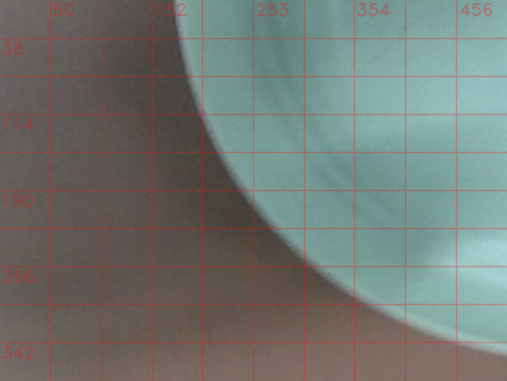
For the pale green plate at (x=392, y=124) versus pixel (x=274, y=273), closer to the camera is the pale green plate at (x=392, y=124).
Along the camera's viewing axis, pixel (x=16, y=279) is 12.7 inches out.
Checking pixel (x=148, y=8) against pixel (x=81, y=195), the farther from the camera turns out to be pixel (x=81, y=195).
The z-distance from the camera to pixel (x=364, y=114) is 9.3 inches.
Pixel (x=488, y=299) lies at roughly 9.8 inches from the camera.
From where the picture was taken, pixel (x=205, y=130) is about 10.3 inches away.
